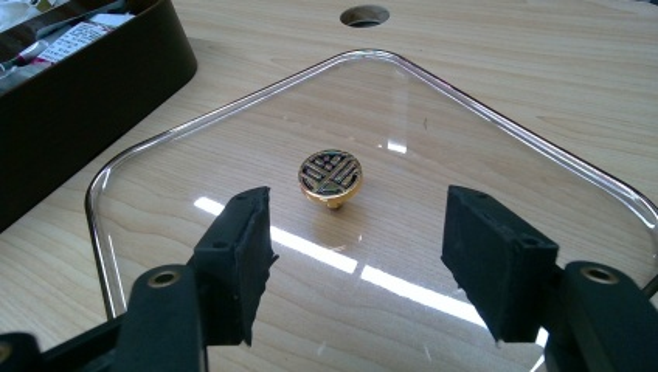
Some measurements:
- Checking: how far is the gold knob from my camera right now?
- 171 mm.
